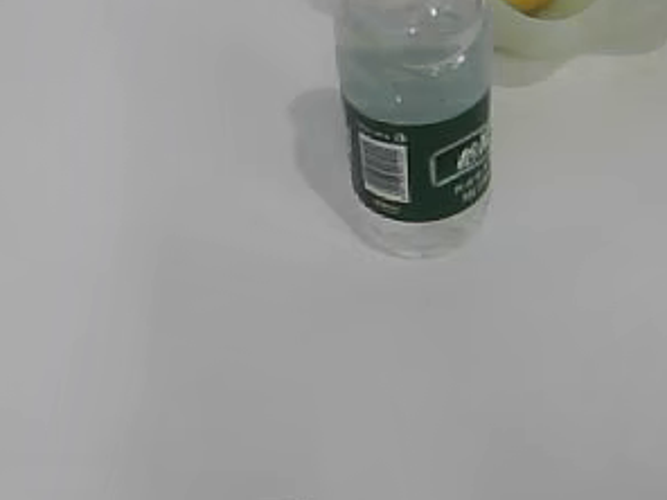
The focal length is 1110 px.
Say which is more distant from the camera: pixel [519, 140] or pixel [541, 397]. Pixel [519, 140] is the more distant one.
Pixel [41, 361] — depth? Pixel [41, 361] sits about 45.7cm away.
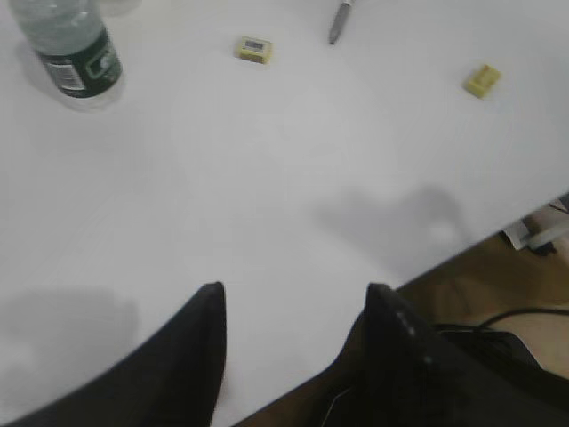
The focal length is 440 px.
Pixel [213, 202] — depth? Pixel [213, 202] sits about 37.7cm away.
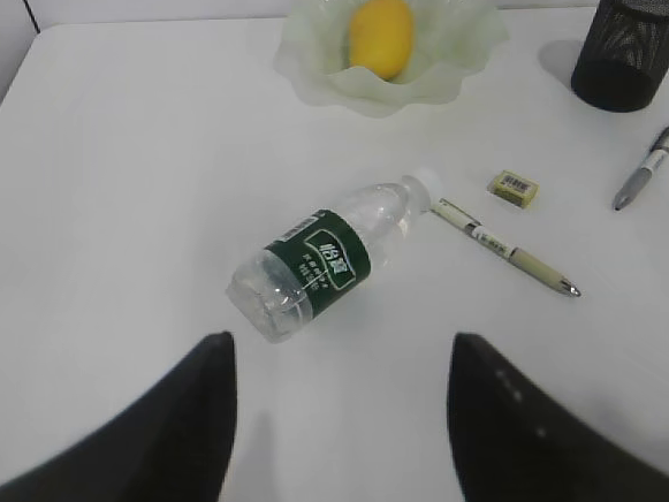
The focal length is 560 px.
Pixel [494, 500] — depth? Pixel [494, 500] sits about 9.4cm away.
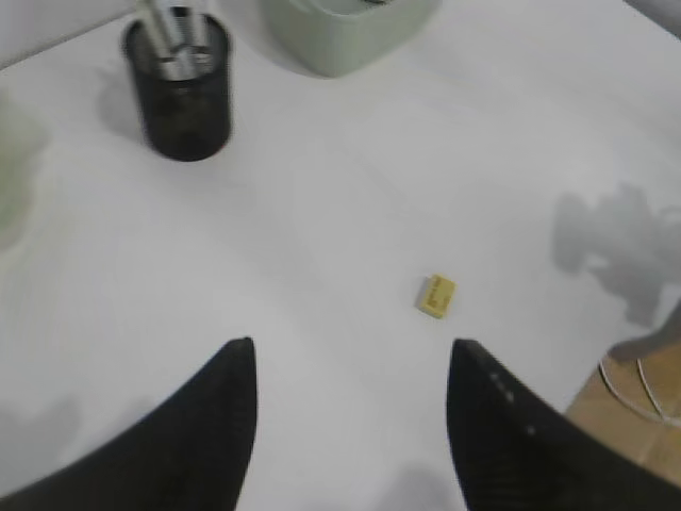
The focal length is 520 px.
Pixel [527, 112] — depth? Pixel [527, 112] sits about 56.2cm away.
